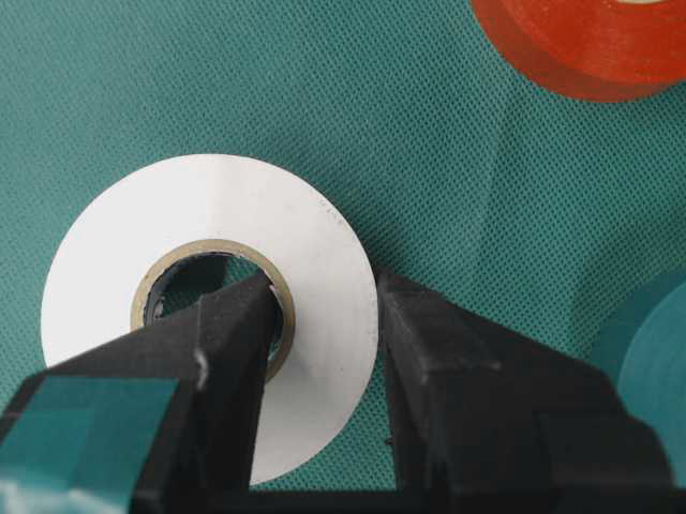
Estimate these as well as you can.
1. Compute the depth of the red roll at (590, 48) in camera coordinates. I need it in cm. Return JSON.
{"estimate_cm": 15.8}
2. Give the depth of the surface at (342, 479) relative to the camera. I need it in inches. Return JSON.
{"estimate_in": 6.9}
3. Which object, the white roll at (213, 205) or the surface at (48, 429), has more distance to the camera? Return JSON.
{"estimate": "white roll at (213, 205)"}
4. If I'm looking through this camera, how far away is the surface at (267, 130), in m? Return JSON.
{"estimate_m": 0.172}
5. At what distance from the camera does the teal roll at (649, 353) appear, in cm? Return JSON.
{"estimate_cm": 16.2}
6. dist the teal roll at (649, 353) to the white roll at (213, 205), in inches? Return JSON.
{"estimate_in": 4.1}
